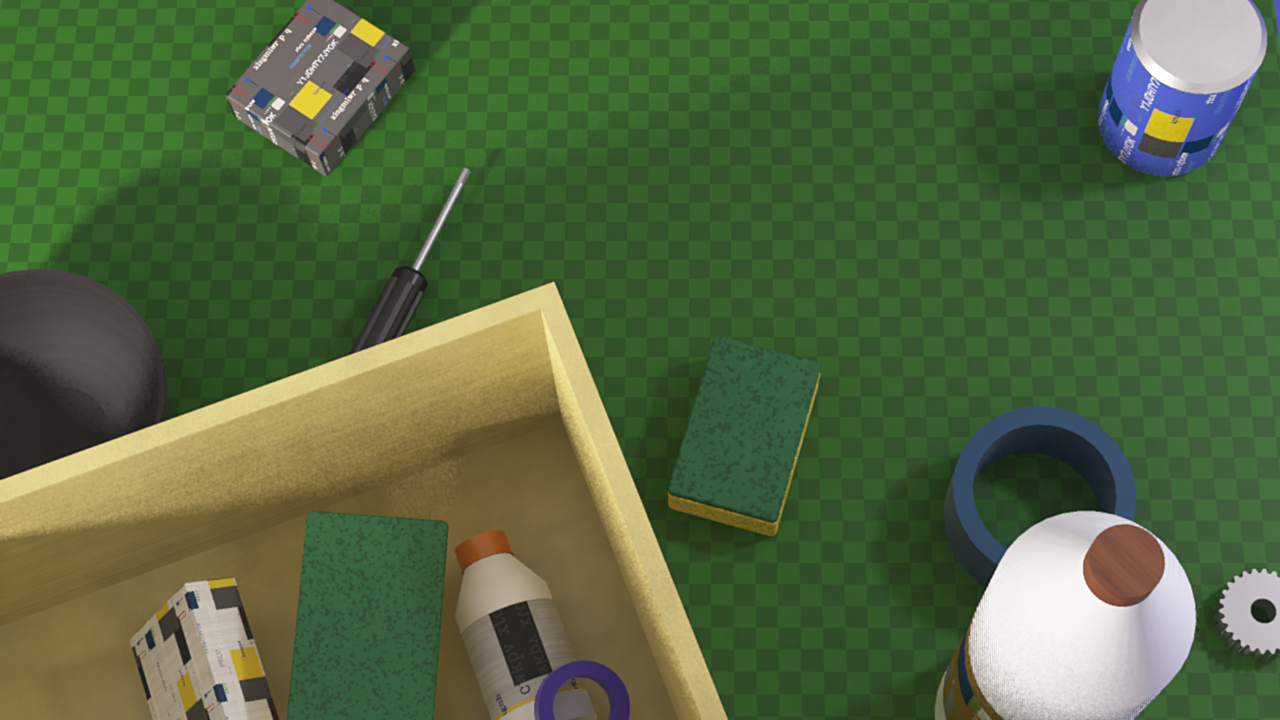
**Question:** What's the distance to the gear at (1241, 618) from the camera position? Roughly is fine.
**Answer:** 1117 millimetres

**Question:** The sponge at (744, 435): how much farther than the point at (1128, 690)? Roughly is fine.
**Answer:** 266 millimetres

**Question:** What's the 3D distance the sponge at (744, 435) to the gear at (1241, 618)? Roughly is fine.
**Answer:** 283 millimetres

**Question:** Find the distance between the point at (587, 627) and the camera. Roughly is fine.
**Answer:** 1139 millimetres

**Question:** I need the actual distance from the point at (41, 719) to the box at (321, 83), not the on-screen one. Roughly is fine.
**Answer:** 397 millimetres

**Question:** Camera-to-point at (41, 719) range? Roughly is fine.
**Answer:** 1130 millimetres

